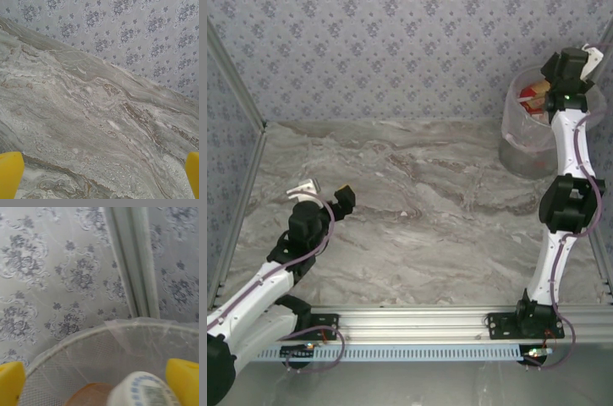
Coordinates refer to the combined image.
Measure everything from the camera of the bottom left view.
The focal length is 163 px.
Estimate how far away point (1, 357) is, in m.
0.226
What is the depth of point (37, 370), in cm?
17.5
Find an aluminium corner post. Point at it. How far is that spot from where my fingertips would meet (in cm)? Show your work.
Where the fingertips would meet: pixel (95, 367), depth ≈ 9.3 cm
Aluminium corner post: pixel (134, 260), depth ≈ 24.7 cm
Forward = object depth − fingertip depth = 24.7 − 9.3 = 15.4 cm
Right of the fingertips ≈ 6.2 cm
Down from the fingertips ≈ -10.6 cm
Total distance = √(forward² + right² + down²) = √(15.4² + 6.2² + (-10.6)²) = 19.7 cm
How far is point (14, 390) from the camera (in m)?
0.086
